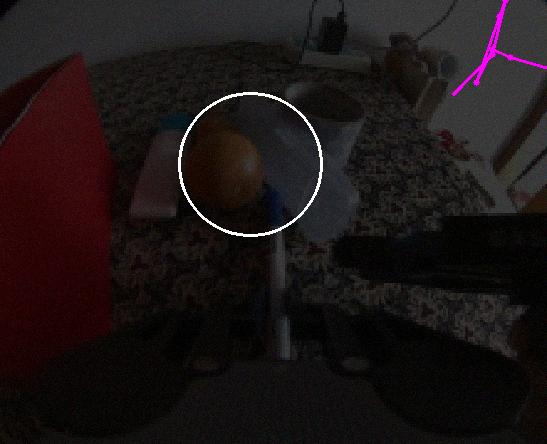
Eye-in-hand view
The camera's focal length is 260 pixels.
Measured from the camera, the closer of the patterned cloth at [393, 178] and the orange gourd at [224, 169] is the orange gourd.
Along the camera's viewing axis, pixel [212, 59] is 14.6 inches out.
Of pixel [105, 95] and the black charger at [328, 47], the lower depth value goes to pixel [105, 95].
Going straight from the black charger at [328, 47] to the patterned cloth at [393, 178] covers 11.3 inches.
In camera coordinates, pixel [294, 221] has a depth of 8.1 inches.
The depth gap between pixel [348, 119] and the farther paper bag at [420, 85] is 5.3 inches.
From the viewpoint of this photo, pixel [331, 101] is 9.6 inches away.
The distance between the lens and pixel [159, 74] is 12.8 inches.
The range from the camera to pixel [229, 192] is 6.5 inches.
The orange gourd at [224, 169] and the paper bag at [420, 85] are 17.1 inches apart.
